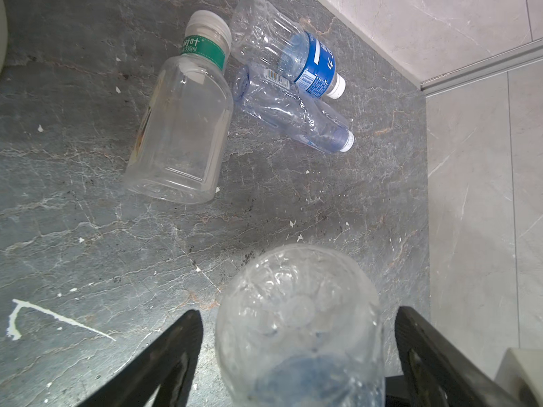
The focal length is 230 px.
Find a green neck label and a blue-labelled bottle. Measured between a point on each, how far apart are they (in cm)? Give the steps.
Green neck label: at (197, 44), depth ≈ 19.9 cm
Blue-labelled bottle: at (272, 43), depth ≈ 23.4 cm
Difference across the image ≈ 6.5 cm
Depth difference = 23.4 - 19.9 = 3.5 cm
Distance = sqrt(difference across the image^2 + depth difference^2) = sqrt(6.5^2 + 3.5^2) = 7.4 cm
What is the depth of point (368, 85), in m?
0.459
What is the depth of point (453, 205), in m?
0.663
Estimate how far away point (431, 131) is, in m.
0.697
